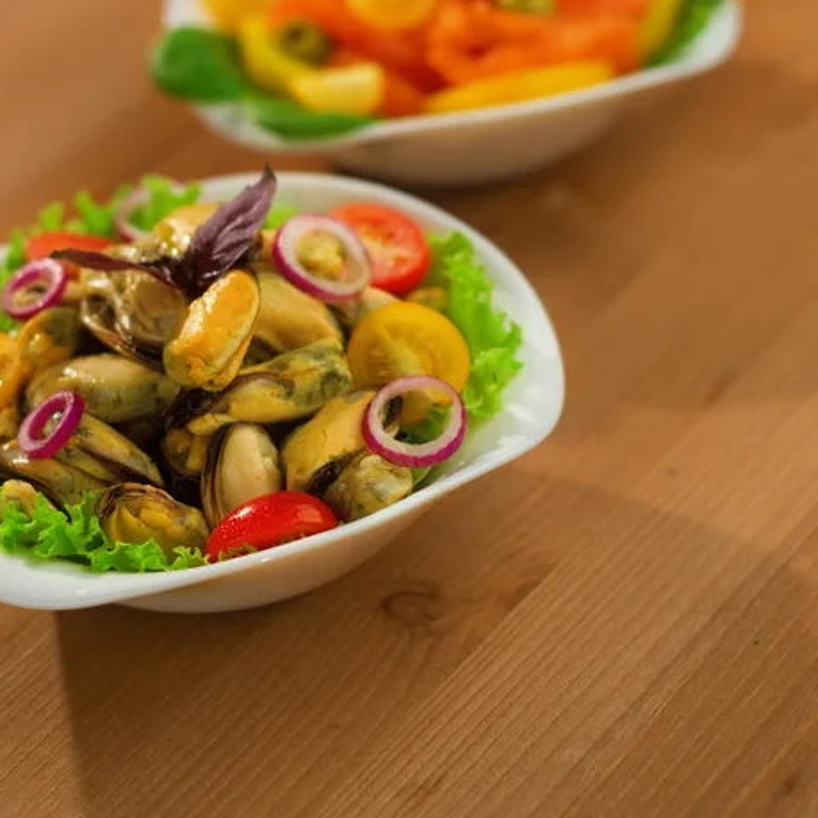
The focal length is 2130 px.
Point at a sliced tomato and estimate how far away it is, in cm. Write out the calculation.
Position in the image: (269, 524)
Edges: (205, 544), (328, 508)
Span in the image = √((328 − 205)² + (544 − 508)²) = 128 px
Actual span ≈ 3.0 cm
Distance from the camera = focal length × actual span / span in the image = 2130 × 3.0 / 128 = 49.9 cm
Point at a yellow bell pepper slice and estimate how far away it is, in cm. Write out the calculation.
Position in the image: (521, 86)
Edges: (425, 104), (612, 68)
Span in the image = √((612 − 425)² + (104 − 68)²) = 190 px
Actual span ≈ 5.7 cm
Distance from the camera = focal length × actual span / span in the image = 2130 × 5.7 / 190 = 63.9 cm
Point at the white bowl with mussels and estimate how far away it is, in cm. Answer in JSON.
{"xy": [236, 574], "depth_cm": 49.5}
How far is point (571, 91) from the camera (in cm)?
63.4
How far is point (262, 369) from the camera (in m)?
0.517
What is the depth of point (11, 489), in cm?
50.6
